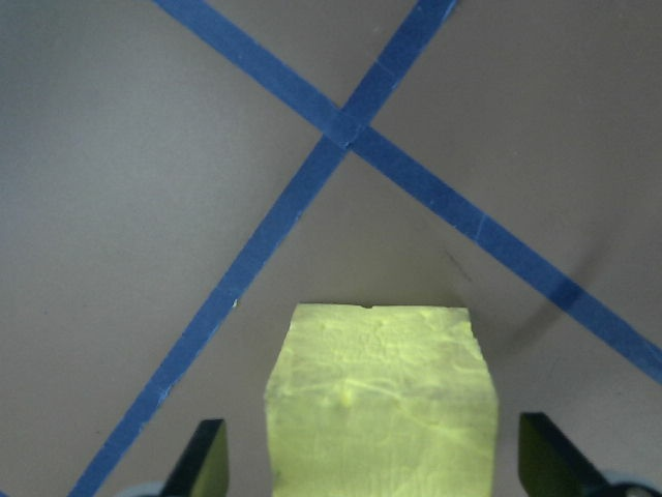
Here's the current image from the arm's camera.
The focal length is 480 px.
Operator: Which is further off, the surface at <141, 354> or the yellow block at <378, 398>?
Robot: the surface at <141, 354>
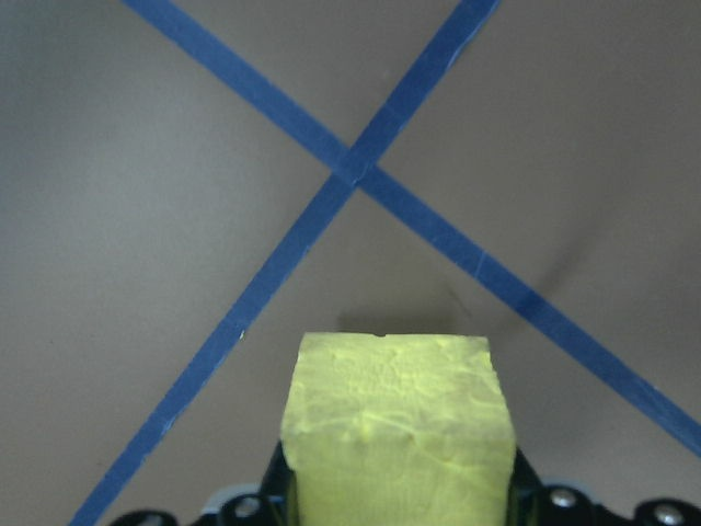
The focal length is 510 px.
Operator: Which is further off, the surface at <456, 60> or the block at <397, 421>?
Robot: the surface at <456, 60>
